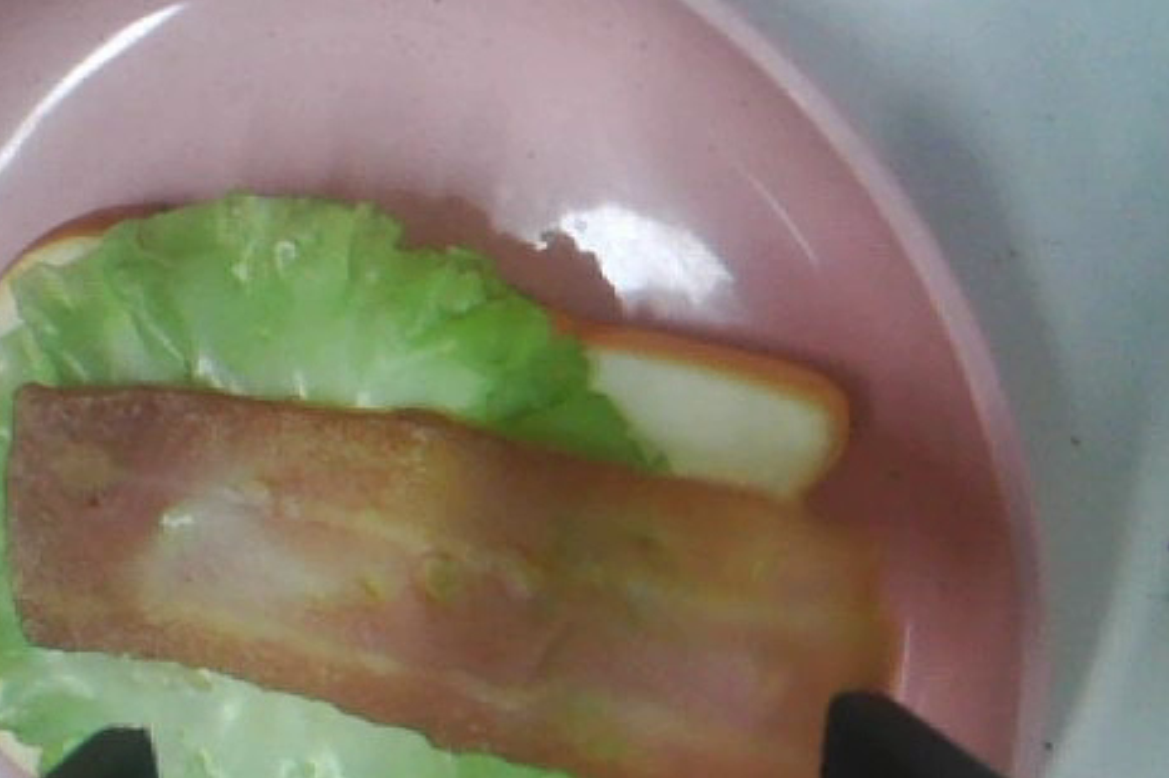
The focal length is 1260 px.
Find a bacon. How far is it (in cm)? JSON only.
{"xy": [643, 633], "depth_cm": 16.2}
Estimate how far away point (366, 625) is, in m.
0.172
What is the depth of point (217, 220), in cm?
17.8
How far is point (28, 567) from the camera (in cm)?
18.5
